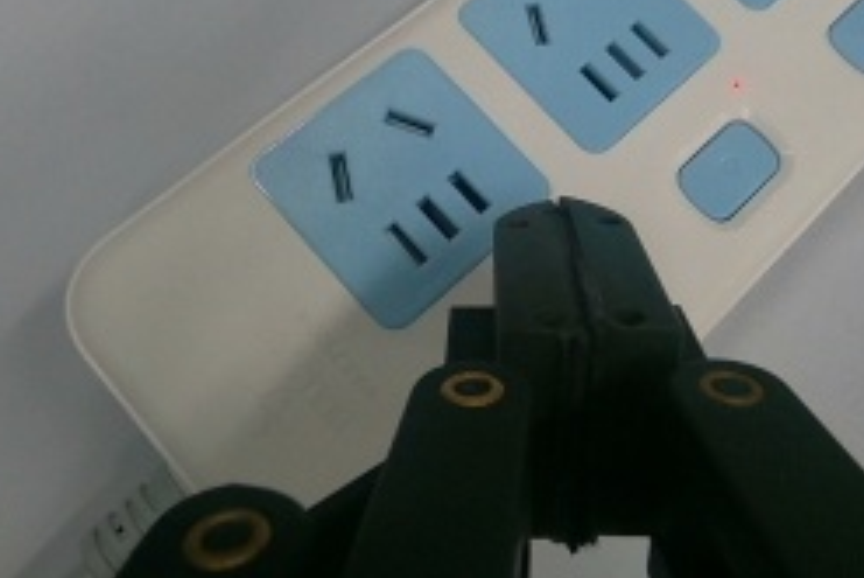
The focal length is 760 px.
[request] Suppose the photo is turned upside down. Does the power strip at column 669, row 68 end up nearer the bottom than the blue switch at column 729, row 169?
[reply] yes
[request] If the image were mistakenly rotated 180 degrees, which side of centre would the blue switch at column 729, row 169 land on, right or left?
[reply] left
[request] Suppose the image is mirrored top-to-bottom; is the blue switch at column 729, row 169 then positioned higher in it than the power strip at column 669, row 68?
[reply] yes
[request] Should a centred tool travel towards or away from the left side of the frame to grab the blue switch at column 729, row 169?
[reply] away from
